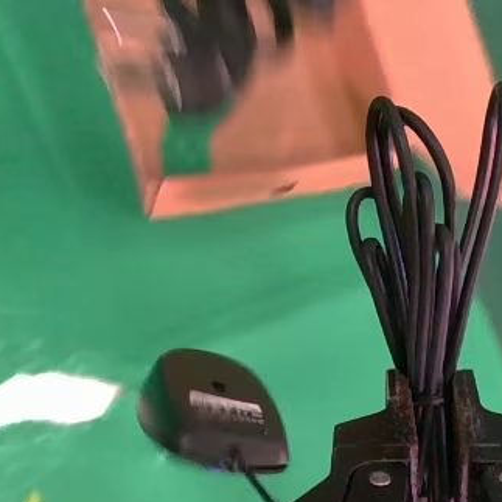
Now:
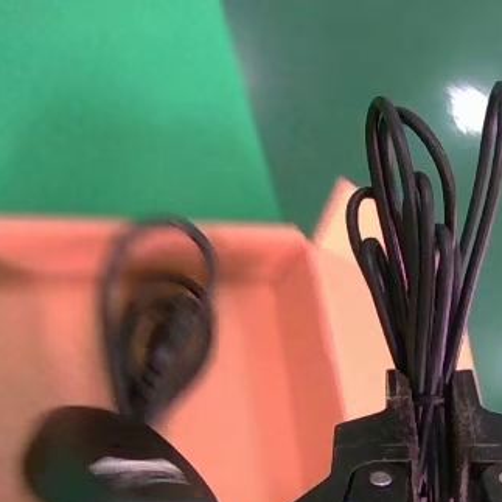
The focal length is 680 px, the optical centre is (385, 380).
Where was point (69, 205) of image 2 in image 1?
out of view
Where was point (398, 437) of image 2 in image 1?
on the gripper
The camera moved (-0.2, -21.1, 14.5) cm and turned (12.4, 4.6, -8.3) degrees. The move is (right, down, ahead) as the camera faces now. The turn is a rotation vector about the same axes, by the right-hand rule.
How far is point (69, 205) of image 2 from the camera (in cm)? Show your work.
Same point in image 1: out of view, so can't triangulate
Depth ≈ 38.9 cm
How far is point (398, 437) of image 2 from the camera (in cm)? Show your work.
Same point in image 1: it moves with the camera, so can't triangulate
Depth ≈ 13.0 cm
